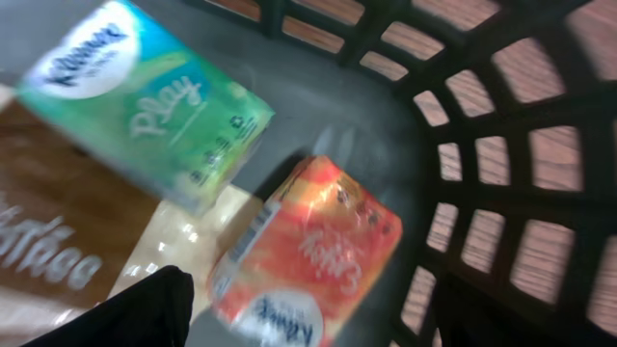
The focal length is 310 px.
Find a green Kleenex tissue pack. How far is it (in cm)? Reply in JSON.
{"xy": [145, 106], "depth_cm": 11.2}
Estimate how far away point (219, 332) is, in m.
0.146
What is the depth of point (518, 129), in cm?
10.2
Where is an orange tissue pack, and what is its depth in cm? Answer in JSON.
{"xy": [308, 255], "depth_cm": 12.5}
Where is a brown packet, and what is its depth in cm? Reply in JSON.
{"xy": [48, 252], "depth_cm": 11.3}
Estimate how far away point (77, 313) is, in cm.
11.5
